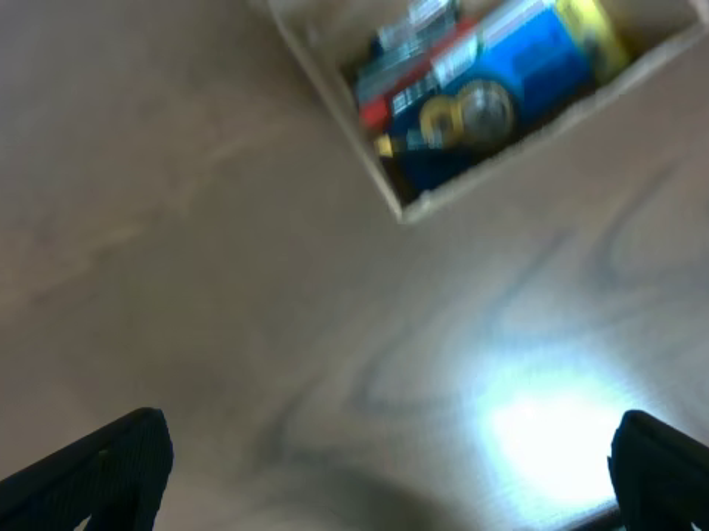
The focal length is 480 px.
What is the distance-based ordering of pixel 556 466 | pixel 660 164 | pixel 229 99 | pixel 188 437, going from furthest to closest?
pixel 188 437, pixel 229 99, pixel 556 466, pixel 660 164

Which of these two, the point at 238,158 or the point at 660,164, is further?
the point at 238,158

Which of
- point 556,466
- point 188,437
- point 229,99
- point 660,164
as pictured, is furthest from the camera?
point 188,437

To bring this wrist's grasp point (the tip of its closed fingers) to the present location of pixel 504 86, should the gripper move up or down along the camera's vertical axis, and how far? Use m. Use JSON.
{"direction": "up", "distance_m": 0.154}

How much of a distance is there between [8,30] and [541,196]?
0.470m

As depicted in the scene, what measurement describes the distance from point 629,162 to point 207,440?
1.320 ft

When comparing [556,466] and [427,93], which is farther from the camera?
[556,466]

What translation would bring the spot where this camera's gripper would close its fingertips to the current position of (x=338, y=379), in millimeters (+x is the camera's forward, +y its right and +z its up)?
(294, -18, -58)

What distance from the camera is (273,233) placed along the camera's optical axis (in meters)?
0.392

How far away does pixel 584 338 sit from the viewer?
34.6cm

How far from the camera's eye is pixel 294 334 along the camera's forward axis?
0.394 meters

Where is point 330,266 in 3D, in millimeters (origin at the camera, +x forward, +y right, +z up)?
(384, -19, 0)

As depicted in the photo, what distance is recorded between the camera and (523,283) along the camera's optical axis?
352mm

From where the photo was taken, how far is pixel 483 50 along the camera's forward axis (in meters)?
0.321

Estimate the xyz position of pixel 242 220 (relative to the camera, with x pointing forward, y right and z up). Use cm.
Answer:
(39.7, -9.0, 3.7)

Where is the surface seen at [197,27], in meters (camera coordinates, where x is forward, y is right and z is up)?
(0.394, -0.127, 0.193)

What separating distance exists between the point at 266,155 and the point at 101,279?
18.4 centimetres

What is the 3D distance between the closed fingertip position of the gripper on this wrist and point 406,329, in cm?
28.1

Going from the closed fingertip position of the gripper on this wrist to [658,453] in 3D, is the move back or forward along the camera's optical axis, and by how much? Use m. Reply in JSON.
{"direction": "back", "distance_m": 0.019}

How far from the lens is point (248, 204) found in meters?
0.395

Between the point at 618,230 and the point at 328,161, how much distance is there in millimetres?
223

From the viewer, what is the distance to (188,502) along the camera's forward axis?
0.425 meters

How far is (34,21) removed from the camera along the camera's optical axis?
42.5cm

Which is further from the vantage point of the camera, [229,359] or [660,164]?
[229,359]

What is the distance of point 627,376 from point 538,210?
140 millimetres

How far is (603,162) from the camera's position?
335mm

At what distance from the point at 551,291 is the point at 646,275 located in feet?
0.222
